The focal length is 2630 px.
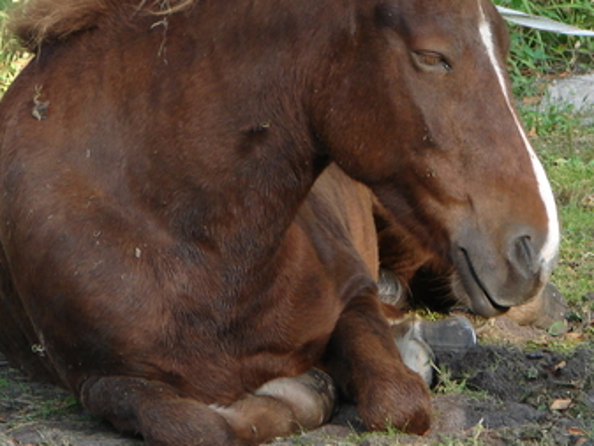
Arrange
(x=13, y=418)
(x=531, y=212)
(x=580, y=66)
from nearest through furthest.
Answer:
(x=531, y=212), (x=13, y=418), (x=580, y=66)

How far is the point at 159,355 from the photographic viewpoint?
723 cm

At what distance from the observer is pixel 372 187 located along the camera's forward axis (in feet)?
22.9

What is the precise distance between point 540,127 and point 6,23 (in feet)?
20.3

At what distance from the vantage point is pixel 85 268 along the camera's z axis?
7234 mm

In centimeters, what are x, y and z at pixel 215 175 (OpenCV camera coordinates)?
(-22, -13, 714)

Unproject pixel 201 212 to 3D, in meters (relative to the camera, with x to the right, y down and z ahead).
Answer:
(-0.26, -0.03, 7.19)

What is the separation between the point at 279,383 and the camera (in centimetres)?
751

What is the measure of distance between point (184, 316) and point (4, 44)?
163cm

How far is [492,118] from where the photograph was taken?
265 inches

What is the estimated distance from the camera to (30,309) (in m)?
7.69

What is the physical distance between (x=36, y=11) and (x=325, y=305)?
1.23 m

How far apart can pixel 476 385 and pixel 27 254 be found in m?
1.48

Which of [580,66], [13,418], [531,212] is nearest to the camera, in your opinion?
[531,212]

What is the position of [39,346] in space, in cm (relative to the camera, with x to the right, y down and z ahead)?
(-78, 37, 797)

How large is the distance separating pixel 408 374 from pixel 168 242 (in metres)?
0.79

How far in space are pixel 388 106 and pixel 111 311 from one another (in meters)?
1.03

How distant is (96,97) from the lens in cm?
750

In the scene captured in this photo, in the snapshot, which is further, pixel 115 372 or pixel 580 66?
pixel 580 66

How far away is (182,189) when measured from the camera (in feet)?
23.6

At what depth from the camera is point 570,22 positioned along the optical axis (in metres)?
15.8

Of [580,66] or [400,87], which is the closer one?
[400,87]
